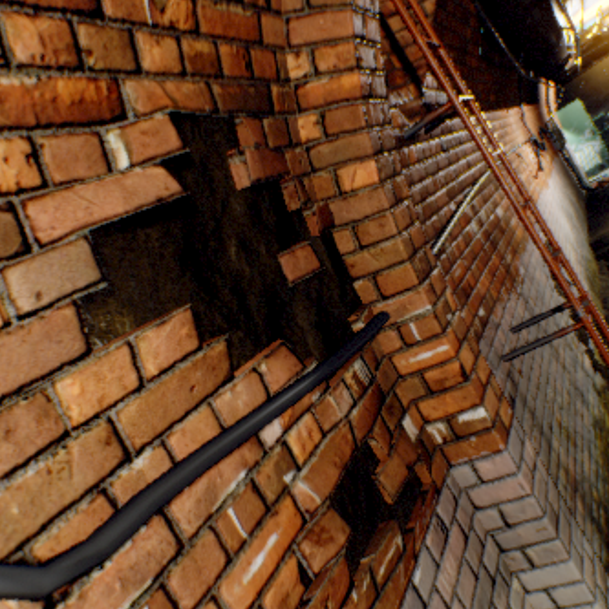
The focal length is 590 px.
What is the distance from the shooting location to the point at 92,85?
1103mm

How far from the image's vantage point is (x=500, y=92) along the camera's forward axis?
256 inches

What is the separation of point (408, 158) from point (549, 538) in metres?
1.85

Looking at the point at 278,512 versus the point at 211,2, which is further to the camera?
the point at 211,2

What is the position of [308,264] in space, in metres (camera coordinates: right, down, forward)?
(0.02, -0.11, 1.66)

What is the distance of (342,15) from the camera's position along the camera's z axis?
1.70m

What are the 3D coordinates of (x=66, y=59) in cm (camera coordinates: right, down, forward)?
(-40, -42, 105)

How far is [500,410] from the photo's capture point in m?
2.02

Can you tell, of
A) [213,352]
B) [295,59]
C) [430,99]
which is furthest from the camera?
[430,99]

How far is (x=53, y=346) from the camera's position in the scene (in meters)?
0.92

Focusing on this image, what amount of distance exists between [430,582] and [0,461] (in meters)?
1.24

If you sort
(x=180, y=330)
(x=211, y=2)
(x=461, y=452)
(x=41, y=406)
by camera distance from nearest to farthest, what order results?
1. (x=41, y=406)
2. (x=180, y=330)
3. (x=211, y=2)
4. (x=461, y=452)

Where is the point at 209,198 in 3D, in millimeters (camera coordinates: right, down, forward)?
(-214, -242, 1377)

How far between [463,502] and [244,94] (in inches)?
58.6

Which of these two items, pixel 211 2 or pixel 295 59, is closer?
pixel 211 2

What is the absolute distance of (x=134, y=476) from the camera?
1003 millimetres

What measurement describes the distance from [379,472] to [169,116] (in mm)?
1049

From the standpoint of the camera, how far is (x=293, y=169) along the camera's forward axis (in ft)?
5.86

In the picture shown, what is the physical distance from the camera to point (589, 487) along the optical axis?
10.7 feet

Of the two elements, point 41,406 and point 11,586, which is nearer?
point 11,586

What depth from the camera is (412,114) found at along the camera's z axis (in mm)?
3163

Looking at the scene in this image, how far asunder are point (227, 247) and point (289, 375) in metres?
0.34

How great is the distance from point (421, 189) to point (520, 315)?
1.32 m
